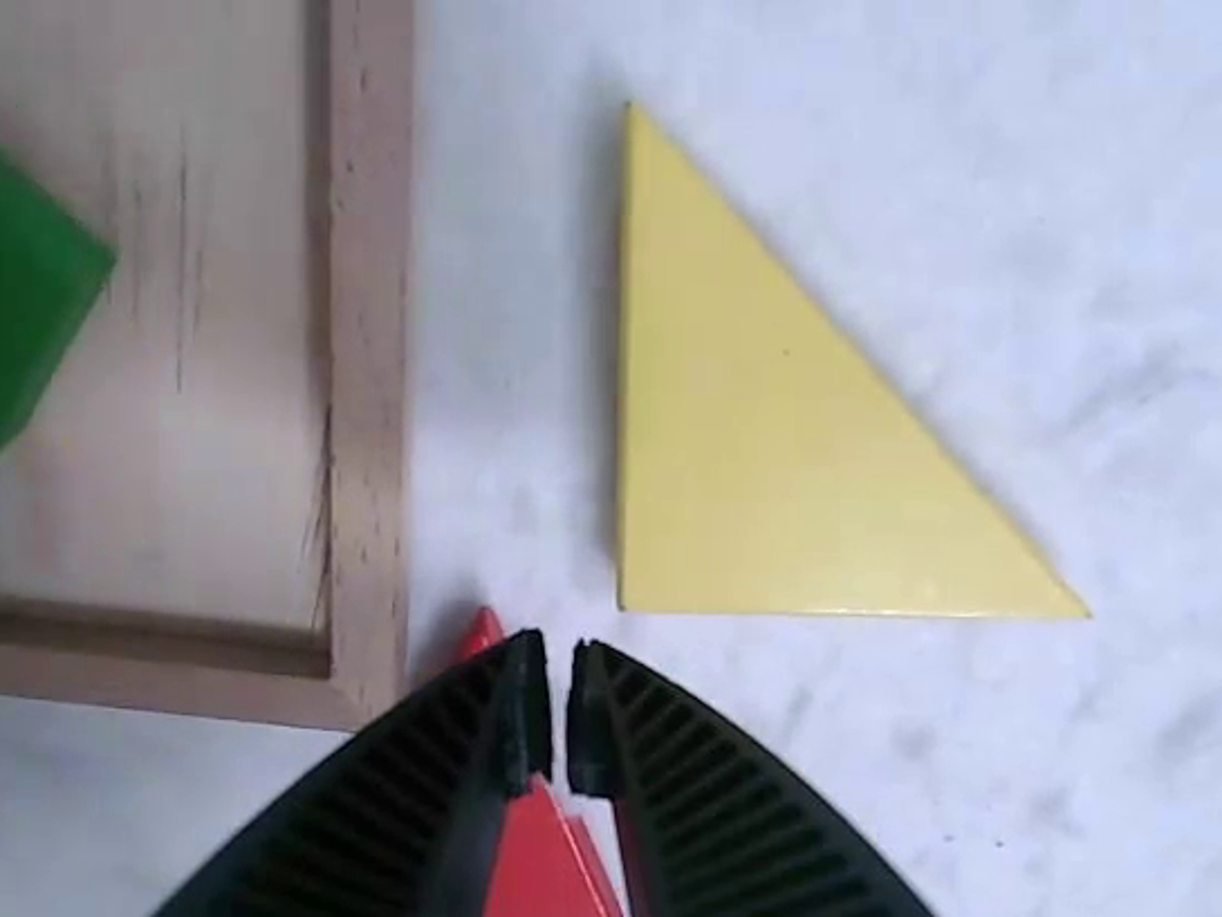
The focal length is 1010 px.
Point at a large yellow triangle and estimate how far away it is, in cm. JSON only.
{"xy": [785, 487], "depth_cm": 14.1}
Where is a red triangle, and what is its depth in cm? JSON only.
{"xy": [552, 906], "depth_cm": 17.2}
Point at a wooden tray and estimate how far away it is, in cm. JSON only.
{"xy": [178, 543], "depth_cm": 15.4}
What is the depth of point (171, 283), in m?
0.139
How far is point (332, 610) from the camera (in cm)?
15.7
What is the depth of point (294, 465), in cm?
14.8
